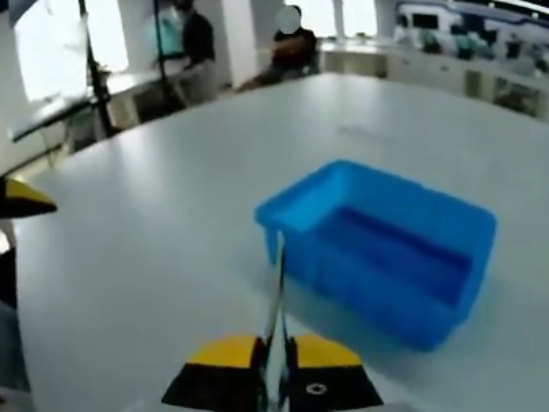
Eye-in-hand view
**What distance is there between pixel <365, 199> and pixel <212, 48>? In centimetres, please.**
The distance is about 243 cm.

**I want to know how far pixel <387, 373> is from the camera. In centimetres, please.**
It's 15 cm away.

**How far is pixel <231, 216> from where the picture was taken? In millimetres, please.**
I'd estimate 313 mm.

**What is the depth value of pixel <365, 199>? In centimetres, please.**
About 28 cm.

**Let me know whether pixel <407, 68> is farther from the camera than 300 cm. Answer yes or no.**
No.

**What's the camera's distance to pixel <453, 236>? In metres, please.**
Somewhere near 0.22 m.

